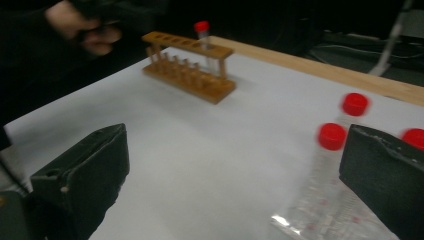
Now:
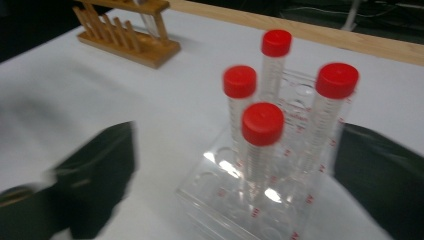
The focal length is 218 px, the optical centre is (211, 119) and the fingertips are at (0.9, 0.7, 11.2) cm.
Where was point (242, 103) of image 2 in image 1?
[333, 154]
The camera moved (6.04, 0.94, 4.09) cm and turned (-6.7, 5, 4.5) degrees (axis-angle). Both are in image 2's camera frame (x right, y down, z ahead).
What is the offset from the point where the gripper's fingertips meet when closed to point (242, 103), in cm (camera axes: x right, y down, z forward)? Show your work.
Same point in image 1: (333, 154)
Lens distortion: small
Without the rotation = (333, 154) rotated by (6.7, -5, -4.5) degrees = (309, 119)
Disparity in x = 309 - 242 = 67 px
Pixels from centre = 309 - 211 = 98 px
Depth = (focal length * move right - pixels from centre * move ahead) / disparity = (218 * 6.04 - 98 * 4.09) / 67 = (1316.72 - 400.82) / 67 = 915.9 / 67 = 13.7 cm
Right of the camera = (x - centre x) * depth / focal length = (242 - 211) * 13.7 / 218 = 1.9 cm
Down from the camera = (y - centre y) * depth / focal length = (103 - 119) * 13.7 / 218 = -1.0 cm
From the fingertips = (right, down, depth) - fingertips = (1.9, -1.0, 13.7) - (0.9, 0.7, 11.2) = (1.0, -1.7, 2.5) cm
Between the fingers? no
